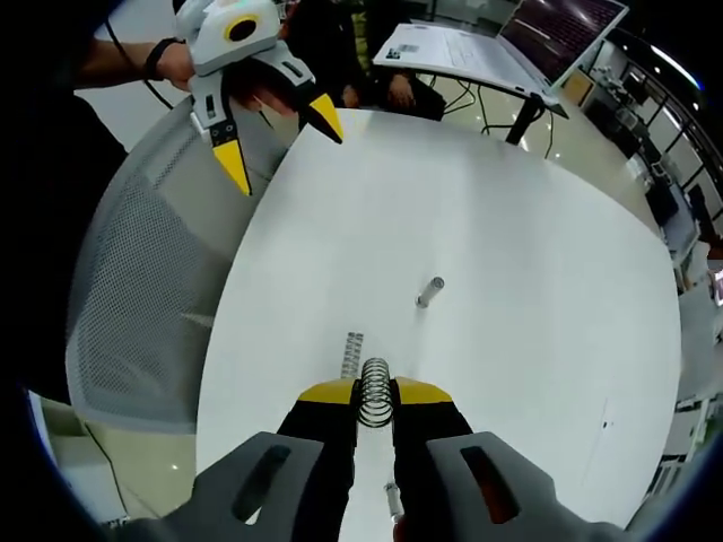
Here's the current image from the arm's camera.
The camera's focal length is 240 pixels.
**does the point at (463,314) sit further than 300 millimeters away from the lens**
No.

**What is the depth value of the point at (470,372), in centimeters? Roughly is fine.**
Somewhere near 22 centimeters.

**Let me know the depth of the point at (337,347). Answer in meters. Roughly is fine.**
Somewhere near 0.23 meters.

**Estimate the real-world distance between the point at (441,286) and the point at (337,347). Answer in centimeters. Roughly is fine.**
Somewhere around 12 centimeters.

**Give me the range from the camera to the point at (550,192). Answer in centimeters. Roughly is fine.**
31 centimeters from the camera.

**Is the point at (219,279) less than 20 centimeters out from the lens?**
No.

